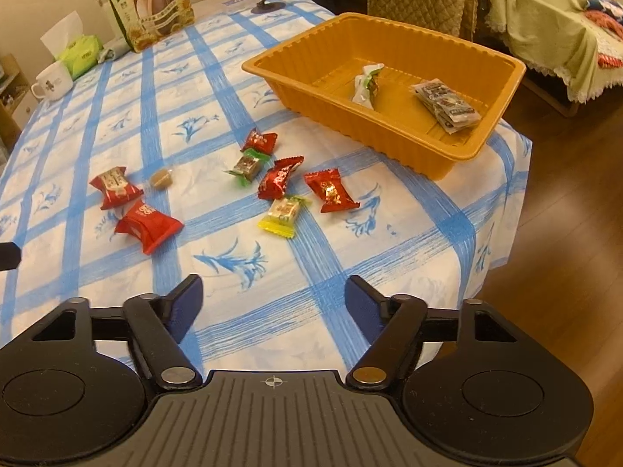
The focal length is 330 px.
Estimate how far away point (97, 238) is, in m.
0.318
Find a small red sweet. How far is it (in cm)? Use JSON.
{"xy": [258, 142], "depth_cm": 33.4}
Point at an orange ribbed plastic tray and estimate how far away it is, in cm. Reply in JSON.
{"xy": [309, 75], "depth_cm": 40.2}
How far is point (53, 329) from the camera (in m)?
0.069
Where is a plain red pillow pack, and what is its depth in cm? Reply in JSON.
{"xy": [147, 226], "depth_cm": 28.0}
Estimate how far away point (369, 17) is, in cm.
39.1
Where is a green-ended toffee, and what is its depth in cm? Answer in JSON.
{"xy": [246, 166], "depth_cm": 31.5}
